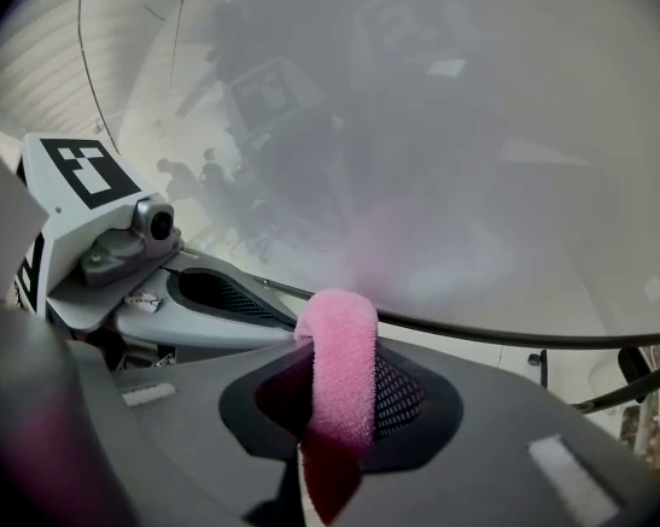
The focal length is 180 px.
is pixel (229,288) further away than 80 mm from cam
Yes
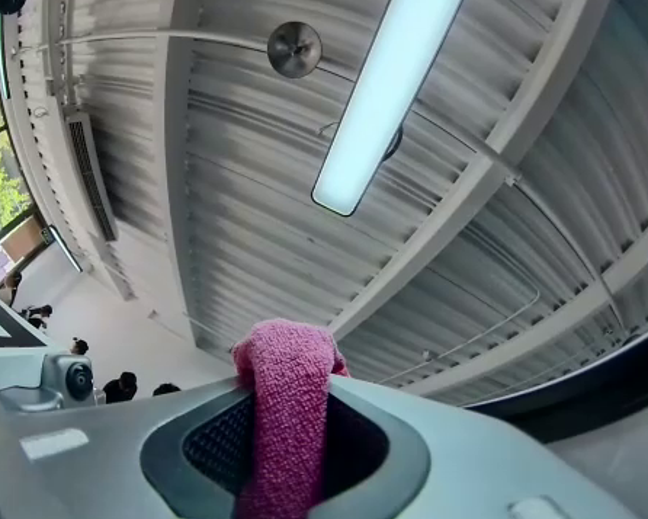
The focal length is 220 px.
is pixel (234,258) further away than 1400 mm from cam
Yes
